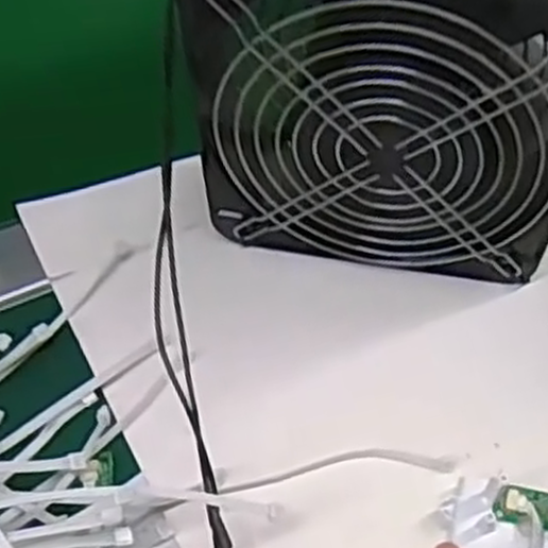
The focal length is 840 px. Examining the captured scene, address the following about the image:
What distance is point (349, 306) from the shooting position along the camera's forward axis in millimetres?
399

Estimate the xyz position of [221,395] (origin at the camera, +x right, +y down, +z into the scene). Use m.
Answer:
(-0.023, 0.053, 0.363)

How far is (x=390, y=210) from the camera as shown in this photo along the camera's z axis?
1.189 feet

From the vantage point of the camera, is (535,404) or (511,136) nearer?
(511,136)

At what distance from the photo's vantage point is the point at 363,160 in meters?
0.34

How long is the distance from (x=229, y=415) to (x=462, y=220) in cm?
12.9

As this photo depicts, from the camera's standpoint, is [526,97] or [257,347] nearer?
[526,97]

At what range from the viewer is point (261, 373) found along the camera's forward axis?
375 millimetres

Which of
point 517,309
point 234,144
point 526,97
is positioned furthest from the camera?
point 517,309

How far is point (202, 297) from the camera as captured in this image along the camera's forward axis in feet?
1.28

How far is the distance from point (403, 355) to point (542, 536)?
111 millimetres

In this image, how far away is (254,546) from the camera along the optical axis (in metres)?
0.31

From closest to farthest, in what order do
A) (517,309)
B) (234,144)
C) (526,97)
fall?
(526,97)
(234,144)
(517,309)

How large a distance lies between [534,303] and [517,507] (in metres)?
0.11

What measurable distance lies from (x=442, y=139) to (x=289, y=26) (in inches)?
2.76

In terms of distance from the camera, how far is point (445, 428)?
1.163 feet

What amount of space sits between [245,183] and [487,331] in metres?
0.13

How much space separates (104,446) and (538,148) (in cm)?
20.6

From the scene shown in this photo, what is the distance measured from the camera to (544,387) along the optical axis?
0.36 meters

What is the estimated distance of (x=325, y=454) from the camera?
0.35 meters

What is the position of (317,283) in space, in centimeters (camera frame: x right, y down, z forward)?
(2.1, 0.5, 40.5)

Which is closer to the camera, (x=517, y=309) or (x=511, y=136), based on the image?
(x=511, y=136)

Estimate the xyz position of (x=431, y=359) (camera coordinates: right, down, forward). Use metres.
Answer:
(0.072, 0.039, 0.380)
